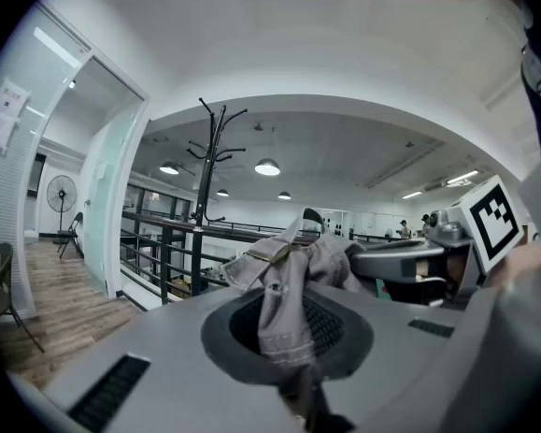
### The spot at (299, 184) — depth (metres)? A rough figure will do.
5.92

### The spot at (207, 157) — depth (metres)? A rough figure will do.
0.70

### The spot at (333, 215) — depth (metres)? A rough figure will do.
6.50

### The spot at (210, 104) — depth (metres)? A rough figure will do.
1.13

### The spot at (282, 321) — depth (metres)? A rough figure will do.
0.08

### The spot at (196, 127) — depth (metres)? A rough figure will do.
2.89

